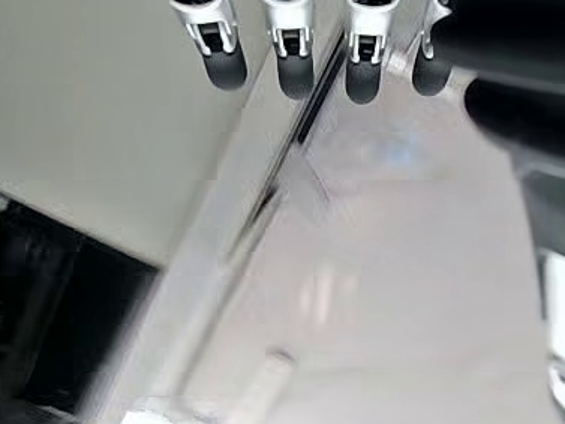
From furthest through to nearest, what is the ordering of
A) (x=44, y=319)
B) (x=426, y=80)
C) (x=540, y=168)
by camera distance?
(x=44, y=319) > (x=426, y=80) > (x=540, y=168)

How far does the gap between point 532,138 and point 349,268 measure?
2.954 feet

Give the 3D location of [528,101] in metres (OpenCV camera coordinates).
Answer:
(0.033, -0.015, 0.057)

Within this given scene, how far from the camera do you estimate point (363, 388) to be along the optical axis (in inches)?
39.02

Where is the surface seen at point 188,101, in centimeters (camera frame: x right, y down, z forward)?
(-8.4, -10.1, 43.8)

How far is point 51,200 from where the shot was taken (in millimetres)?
491

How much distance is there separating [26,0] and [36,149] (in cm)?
13.0

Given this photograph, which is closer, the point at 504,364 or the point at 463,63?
the point at 463,63

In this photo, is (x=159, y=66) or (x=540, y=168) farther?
(x=159, y=66)

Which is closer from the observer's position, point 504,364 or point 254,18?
point 254,18

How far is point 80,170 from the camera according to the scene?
0.476 meters

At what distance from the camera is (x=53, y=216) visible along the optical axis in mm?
496

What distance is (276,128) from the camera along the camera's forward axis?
0.390m

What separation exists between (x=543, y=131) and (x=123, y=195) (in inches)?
18.05

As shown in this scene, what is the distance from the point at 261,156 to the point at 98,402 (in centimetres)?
31.9

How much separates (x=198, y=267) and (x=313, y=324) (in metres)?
0.608

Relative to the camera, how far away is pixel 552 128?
5.4 cm

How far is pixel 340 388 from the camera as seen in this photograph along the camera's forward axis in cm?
101.0

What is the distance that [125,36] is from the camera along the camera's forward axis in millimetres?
432

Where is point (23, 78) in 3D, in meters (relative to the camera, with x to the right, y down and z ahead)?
(-0.227, -0.121, 0.459)

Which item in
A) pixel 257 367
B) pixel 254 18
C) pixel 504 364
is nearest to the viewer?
pixel 254 18

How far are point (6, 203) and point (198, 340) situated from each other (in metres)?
0.644

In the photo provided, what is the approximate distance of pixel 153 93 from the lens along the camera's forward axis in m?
0.442
